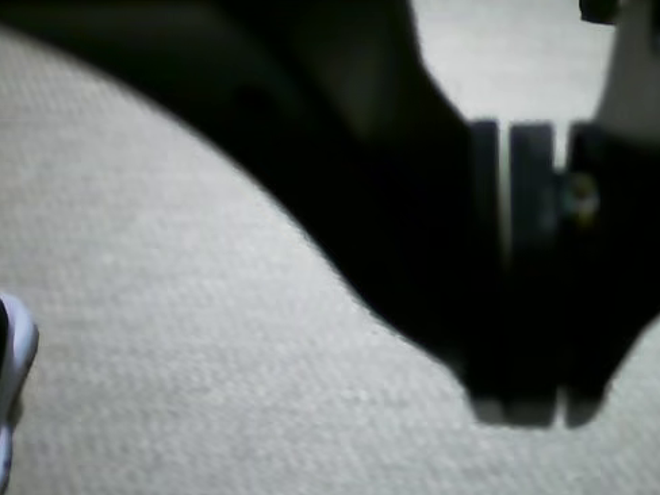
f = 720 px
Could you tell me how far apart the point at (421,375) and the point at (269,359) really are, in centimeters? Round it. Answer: Roughly 15 cm
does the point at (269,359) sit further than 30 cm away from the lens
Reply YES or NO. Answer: YES
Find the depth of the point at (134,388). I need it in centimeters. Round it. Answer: Roughly 76 cm
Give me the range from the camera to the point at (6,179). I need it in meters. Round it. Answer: Roughly 1.05 m
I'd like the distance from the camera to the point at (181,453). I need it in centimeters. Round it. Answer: Roughly 70 cm
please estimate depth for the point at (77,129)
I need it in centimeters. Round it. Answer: Roughly 112 cm
